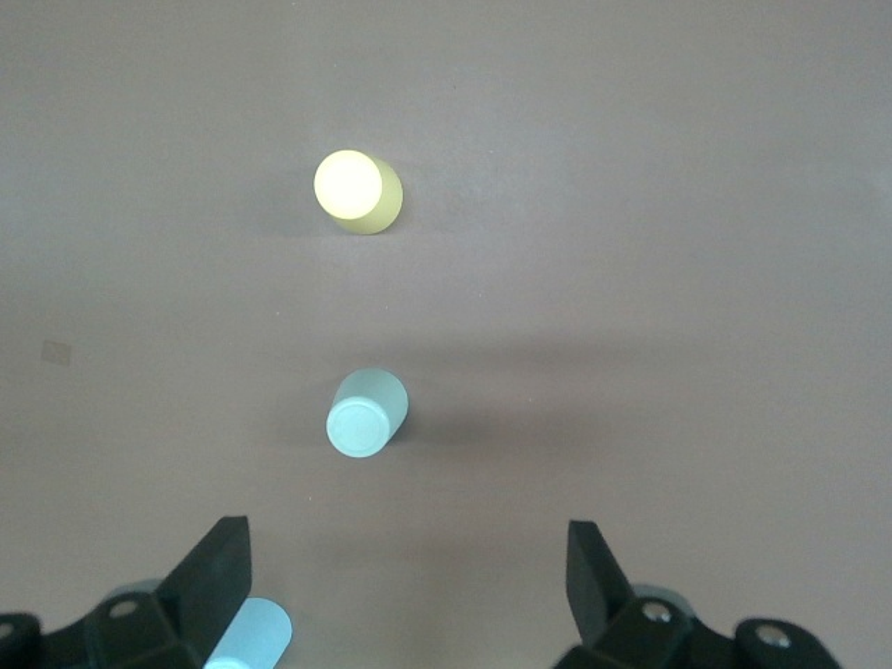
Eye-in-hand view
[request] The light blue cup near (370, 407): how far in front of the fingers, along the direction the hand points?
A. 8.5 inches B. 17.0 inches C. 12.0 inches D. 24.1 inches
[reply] C. 12.0 inches
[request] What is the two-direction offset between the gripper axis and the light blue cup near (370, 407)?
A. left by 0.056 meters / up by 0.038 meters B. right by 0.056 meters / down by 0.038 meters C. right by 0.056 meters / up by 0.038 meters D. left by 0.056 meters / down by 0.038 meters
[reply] D. left by 0.056 meters / down by 0.038 meters
